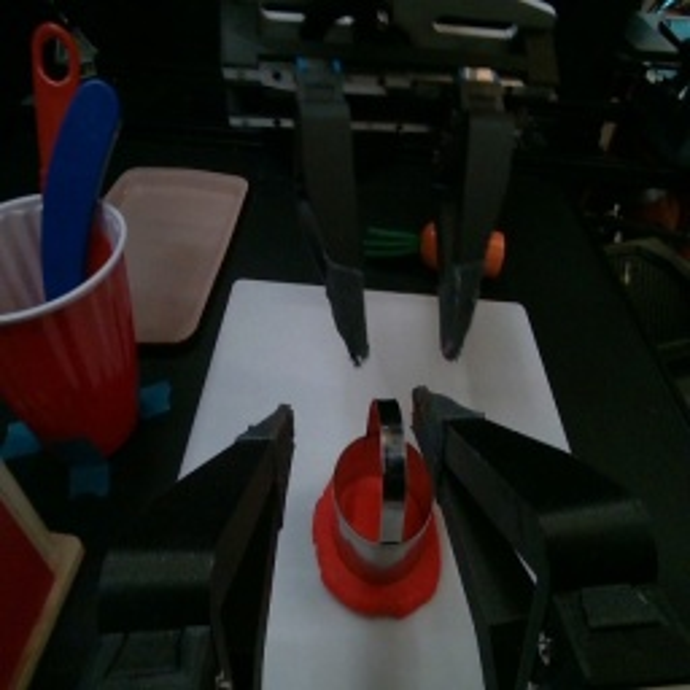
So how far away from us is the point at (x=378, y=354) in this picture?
Maybe 33.7 cm.
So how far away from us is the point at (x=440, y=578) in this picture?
Maybe 23.7 cm.
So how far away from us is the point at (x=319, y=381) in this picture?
Maybe 31.8 cm.
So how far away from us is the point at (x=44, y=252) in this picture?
Maybe 24.1 cm.
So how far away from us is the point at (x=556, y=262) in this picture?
Maybe 42.7 cm.
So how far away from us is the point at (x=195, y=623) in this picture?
Maybe 6.9 cm.
